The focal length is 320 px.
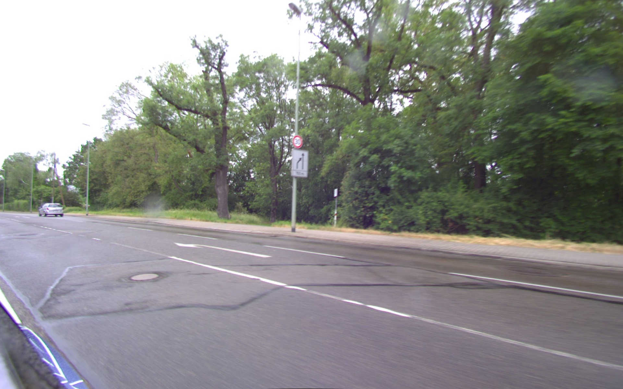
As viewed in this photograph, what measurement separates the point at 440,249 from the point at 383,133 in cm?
727

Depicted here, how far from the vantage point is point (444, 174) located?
627 inches

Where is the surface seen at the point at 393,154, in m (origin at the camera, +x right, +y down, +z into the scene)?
(4.16, -1.80, 15.52)

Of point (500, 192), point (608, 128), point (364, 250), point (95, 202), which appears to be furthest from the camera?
point (95, 202)

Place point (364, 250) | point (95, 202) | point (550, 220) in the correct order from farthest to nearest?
point (95, 202), point (364, 250), point (550, 220)

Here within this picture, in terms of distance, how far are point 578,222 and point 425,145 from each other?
6532 mm

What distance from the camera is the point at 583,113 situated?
947 cm

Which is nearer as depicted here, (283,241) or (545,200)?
(283,241)

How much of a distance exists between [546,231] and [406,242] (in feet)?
20.5

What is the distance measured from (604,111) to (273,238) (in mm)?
11260

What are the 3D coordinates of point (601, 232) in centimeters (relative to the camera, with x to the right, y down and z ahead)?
(1150, 147, 1264)

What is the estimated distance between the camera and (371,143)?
59.9ft

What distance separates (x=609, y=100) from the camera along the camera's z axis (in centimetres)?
905

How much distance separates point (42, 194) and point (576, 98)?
2988 inches

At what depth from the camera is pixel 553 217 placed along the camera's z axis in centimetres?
1275

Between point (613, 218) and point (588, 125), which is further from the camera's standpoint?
point (613, 218)

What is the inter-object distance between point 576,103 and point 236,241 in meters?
11.8

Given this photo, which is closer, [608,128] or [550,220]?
[608,128]

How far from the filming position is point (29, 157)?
68.6m

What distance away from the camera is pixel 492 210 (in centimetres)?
1316

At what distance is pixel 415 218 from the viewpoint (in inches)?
560

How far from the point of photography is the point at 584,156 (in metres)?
10.8

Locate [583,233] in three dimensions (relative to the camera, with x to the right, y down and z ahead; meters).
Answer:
(11.01, 1.56, 12.88)
